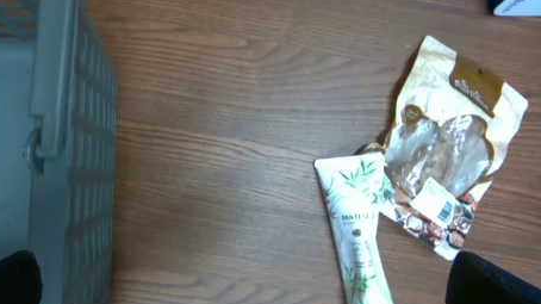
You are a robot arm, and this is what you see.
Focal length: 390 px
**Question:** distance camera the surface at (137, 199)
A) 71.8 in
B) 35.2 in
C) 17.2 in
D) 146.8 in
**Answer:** C

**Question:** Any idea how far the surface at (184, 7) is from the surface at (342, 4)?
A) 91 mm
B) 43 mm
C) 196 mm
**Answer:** C

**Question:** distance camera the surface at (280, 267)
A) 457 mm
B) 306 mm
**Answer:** A

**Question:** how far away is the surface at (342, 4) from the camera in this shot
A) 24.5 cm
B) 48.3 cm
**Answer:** B

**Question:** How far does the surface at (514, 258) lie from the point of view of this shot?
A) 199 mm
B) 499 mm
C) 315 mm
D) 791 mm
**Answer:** B

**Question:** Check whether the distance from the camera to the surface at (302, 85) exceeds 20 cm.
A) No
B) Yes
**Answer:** B

